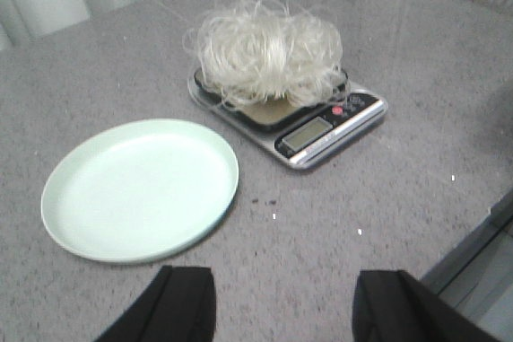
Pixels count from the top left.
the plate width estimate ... 0.182 meters
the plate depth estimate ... 0.437 meters
